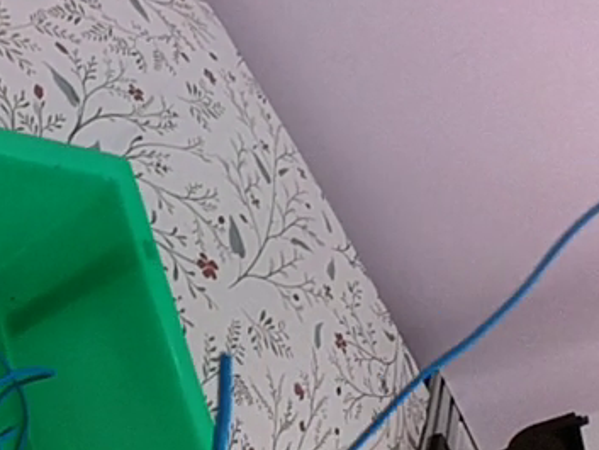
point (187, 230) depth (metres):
0.345
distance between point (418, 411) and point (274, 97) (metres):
0.370
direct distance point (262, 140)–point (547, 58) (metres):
0.307
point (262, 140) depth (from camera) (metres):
0.517
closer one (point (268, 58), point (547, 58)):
point (547, 58)
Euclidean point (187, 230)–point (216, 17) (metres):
0.316
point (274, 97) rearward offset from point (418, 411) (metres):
0.091
